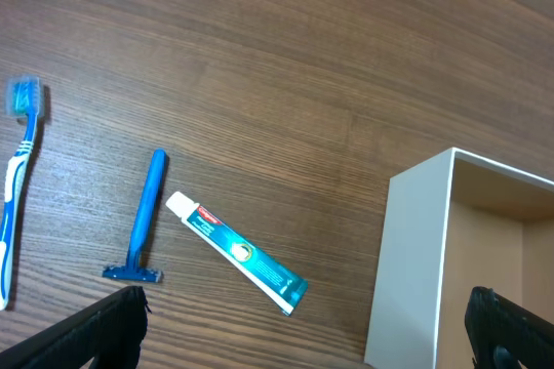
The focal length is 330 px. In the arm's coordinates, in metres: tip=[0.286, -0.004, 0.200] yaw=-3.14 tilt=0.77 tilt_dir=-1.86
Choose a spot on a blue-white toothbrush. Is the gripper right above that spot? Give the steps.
Blue-white toothbrush: at (24, 98)
Where the gripper would land: (242, 286)
Gap right in the picture ~ -0.187 m
Gap up in the picture ~ 0.145 m
Picture right, in the arm's axes = (cos(yaw), sin(yaw)) = (cos(-3.14), sin(-3.14)) = (-1.000, -0.002)
Picture up, in the arm's axes = (-sin(yaw), cos(yaw)) = (0.002, -1.000)
Move = gap right * picture right + gap up * picture up = -0.187 * (-1.000, -0.002) + 0.145 * (0.002, -1.000) = (0.187, -0.145) m
New position = tip + move = (0.286, -0.004) + (0.187, -0.145) = (0.473, -0.149) m
Distance to move = sqrt(0.187**2 + (-0.145)**2) = 0.237 m
Lined up (within 0.02 m)? 0.237 >= 0.02, so no
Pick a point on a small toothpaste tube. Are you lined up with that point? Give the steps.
Small toothpaste tube: at (283, 286)
Where the gripper would land: (242, 286)
Gap right in the picture ~ 0.036 m
Gap up in the picture ~ 0.000 m
Picture right, in the arm's axes = (cos(yaw), sin(yaw)) = (cos(-3.14), sin(-3.14)) = (-1.000, -0.002)
Picture up, in the arm's axes = (-sin(yaw), cos(yaw)) = (0.002, -1.000)
Move = gap right * picture right + gap up * picture up = 0.036 * (-1.000, -0.002) + 0.000 * (0.002, -1.000) = (-0.036, 0.000) m
New position = tip + move = (0.286, -0.004) + (-0.036, 0.000) = (0.250, -0.004) m
Distance to move = sqrt((-0.036)**2 + 0.000**2) = 0.036 m
Lined up (within 0.02 m)? 0.036 >= 0.02, so no
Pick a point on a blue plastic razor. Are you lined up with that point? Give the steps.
Blue plastic razor: at (130, 272)
Where the gripper would land: (242, 286)
Gap right in the picture ~ -0.089 m
Gap up in the picture ~ 0.010 m
Picture right, in the arm's axes = (cos(yaw), sin(yaw)) = (cos(-3.14), sin(-3.14)) = (-1.000, -0.002)
Picture up, in the arm's axes = (-sin(yaw), cos(yaw)) = (0.002, -1.000)
Move = gap right * picture right + gap up * picture up = -0.089 * (-1.000, -0.002) + 0.010 * (0.002, -1.000) = (0.089, -0.010) m
New position = tip + move = (0.286, -0.004) + (0.089, -0.010) = (0.375, -0.014) m
Distance to move = sqrt(0.089**2 + (-0.010)**2) = 0.090 m
Lined up (within 0.02 m)? 0.090 >= 0.02, so no
